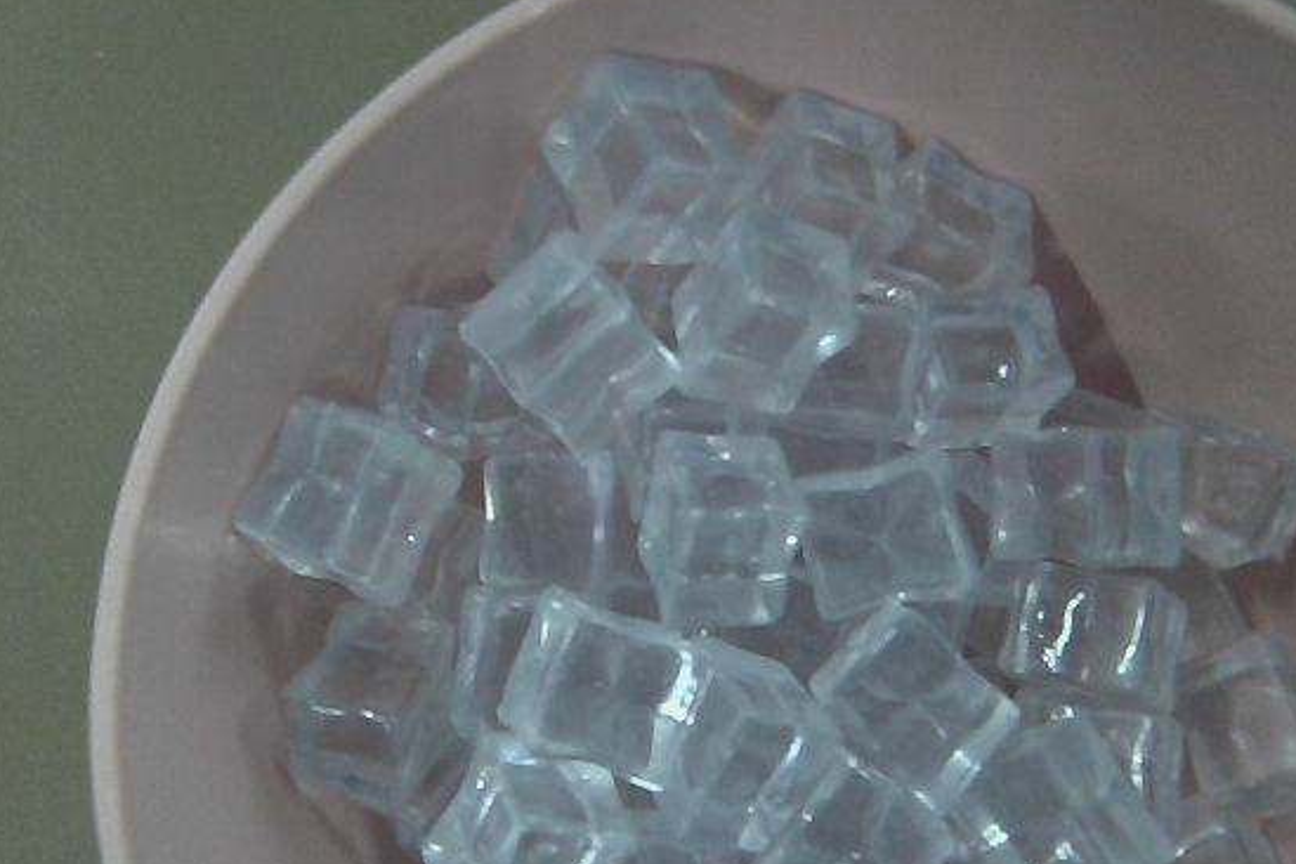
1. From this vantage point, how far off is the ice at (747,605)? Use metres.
0.17
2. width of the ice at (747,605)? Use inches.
1
